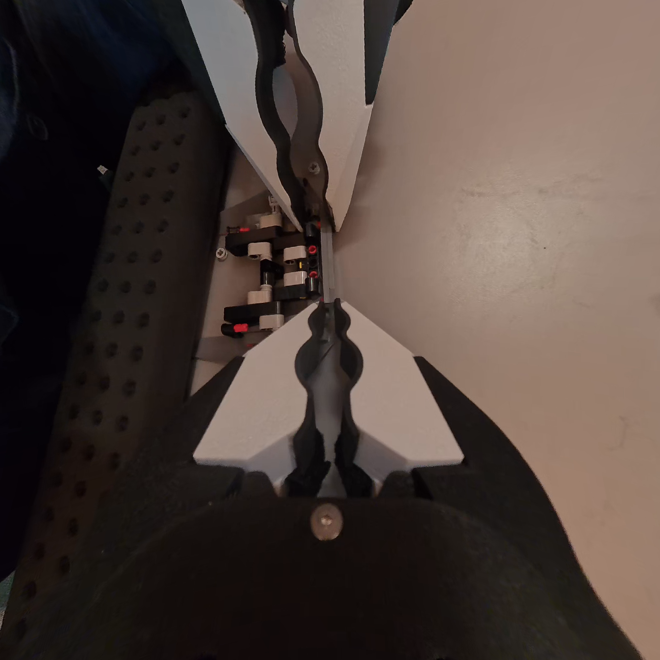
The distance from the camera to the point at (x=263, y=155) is 13cm.
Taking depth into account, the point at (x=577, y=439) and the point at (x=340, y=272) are 14cm apart.
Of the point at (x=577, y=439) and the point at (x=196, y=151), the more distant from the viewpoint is the point at (x=196, y=151).
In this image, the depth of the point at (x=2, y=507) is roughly 17cm.
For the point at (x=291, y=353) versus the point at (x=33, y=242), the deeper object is the point at (x=33, y=242).
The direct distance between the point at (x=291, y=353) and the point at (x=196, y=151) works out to 18cm.
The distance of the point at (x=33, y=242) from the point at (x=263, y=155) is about 16cm.
